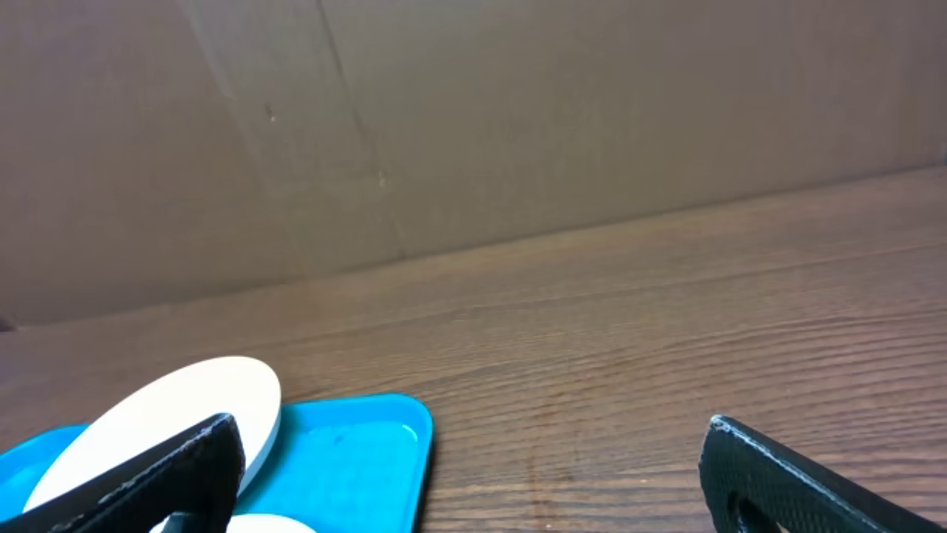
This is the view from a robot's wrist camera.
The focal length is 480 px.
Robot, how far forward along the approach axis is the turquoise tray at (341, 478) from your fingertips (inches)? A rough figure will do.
7
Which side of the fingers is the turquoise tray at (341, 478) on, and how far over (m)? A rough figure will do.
left 0.09
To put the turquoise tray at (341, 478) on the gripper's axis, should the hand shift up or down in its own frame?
down
